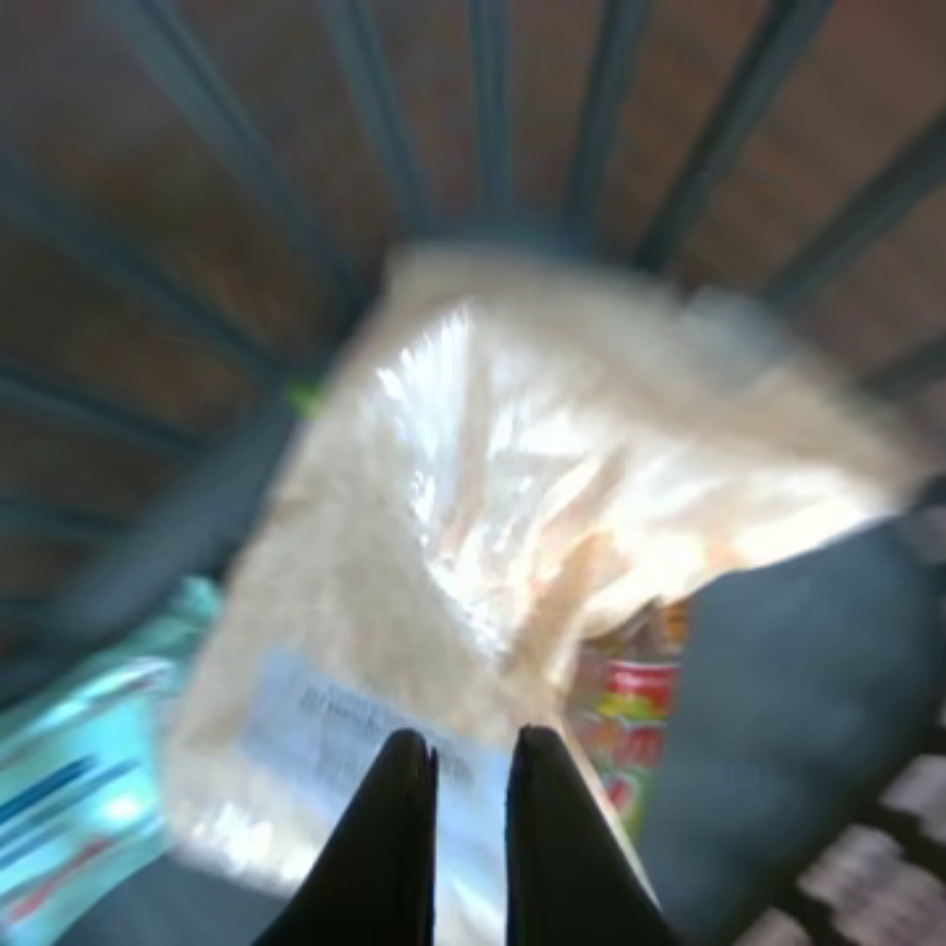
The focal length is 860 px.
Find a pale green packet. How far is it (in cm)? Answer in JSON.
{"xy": [27, 802], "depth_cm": 25.9}
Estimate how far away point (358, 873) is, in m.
0.065
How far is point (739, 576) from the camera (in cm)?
28.0
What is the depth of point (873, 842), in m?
0.244
